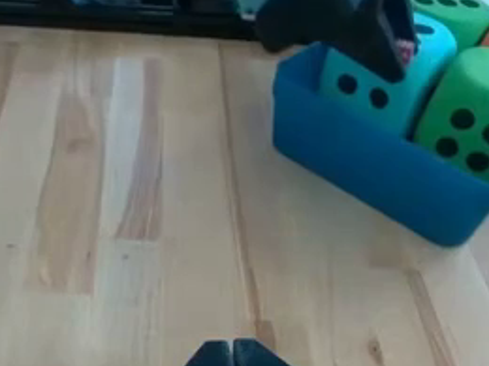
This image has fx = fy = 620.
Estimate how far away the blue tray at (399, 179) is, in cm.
43.4
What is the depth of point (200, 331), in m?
0.368
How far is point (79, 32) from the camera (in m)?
0.594
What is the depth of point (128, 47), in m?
0.582
